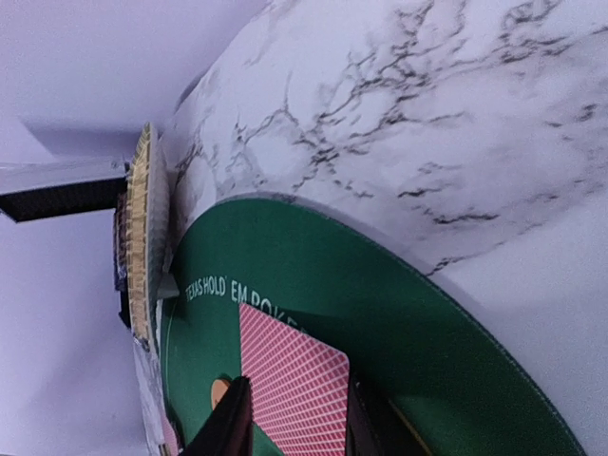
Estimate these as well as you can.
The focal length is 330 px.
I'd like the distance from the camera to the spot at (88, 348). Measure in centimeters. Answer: Approximately 65.4 centimeters.
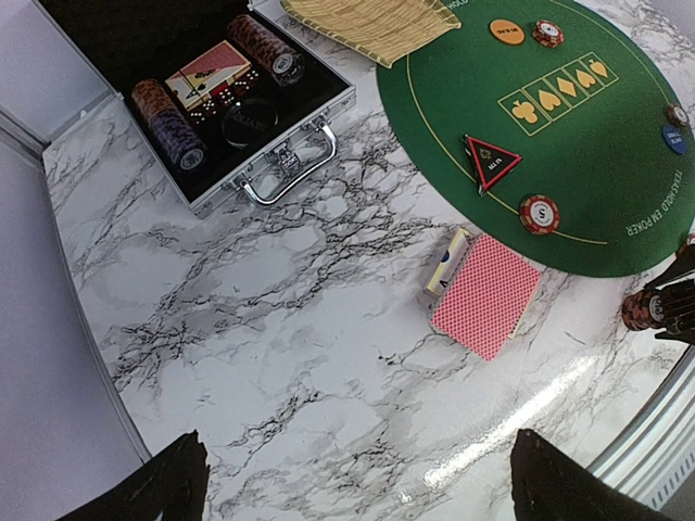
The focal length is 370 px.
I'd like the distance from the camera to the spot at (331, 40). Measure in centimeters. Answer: Approximately 39.6 centimeters.
